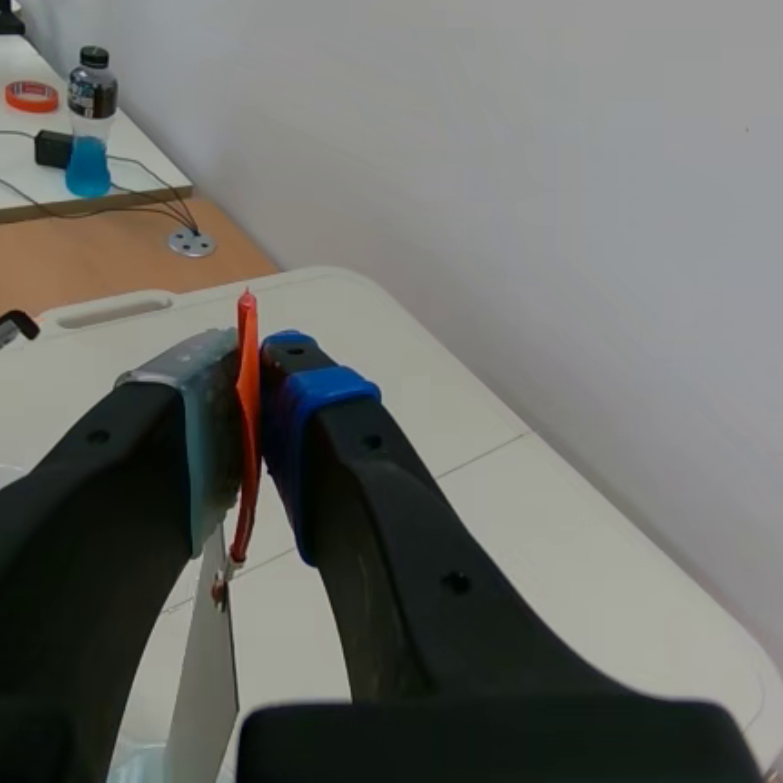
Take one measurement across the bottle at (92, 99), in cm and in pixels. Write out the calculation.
Real span ≈ 22.4 cm
Edge pixels: (89, 195), (95, 48)
Span in the image = √((95 - 89)² + (195 - 48)²) = 147 px
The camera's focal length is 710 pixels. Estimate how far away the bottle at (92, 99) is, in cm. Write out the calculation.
Distance from the camera = focal length · real span / span in the image = 710 · 22.4 / 147 = 108.2 cm
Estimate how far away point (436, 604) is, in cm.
6.3
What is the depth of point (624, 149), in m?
0.647
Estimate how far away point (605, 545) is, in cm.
56.0
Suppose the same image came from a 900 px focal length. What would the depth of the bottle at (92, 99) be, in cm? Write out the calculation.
Distance from the camera = focal length · real span / span in the image = 900 · 22.4 / 147 = 137.1 cm
